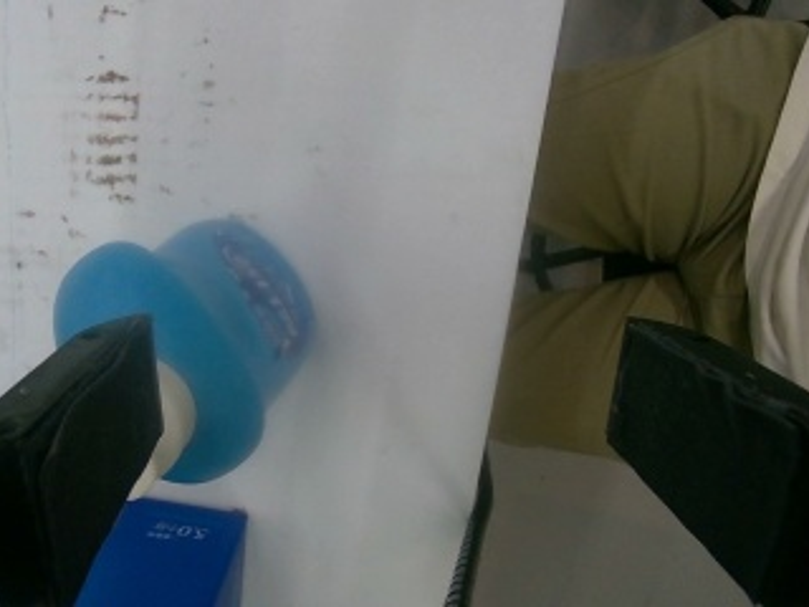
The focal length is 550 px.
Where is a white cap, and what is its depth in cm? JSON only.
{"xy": [178, 400], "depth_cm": 14.4}
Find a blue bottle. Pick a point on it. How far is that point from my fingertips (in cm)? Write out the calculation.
Where the fingertips would meet: pixel (376, 340), depth: about 11.4 cm
Blue bottle: pixel (223, 357), depth: about 16.8 cm
Forward = object depth - fingertip depth = 16.8 - 11.4 = 5.4 cm
Right of the fingertips: about -4.2 cm
Down from the fingertips: about 0.9 cm
Total distance = sqrt(forward^2 + right^2 + down^2) = sqrt(5.4^2 + (-4.2)^2 + 0.9^2) = 6.9 cm
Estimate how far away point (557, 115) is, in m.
0.422
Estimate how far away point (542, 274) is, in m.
0.827
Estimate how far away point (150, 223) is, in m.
0.322
